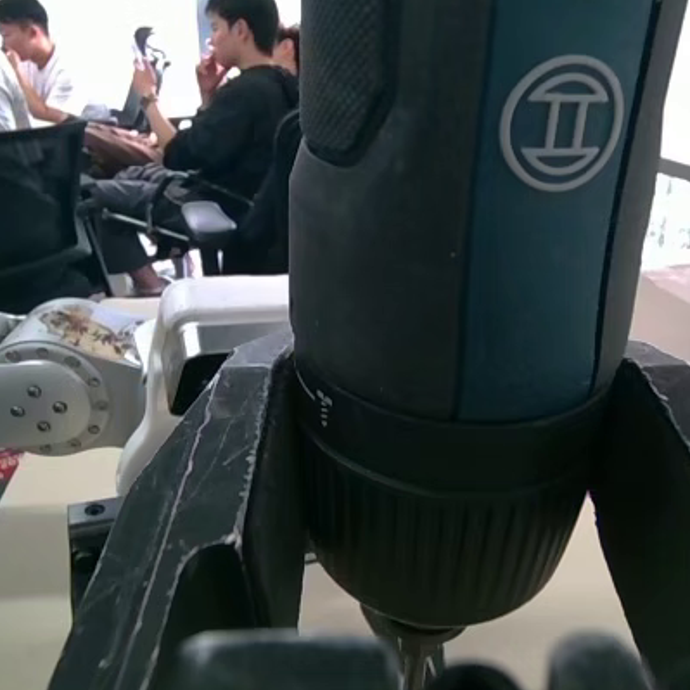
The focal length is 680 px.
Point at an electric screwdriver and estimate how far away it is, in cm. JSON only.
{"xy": [493, 4], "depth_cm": 5.5}
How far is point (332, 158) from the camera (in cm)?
6.4
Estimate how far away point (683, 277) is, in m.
0.730
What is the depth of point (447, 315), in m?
0.064
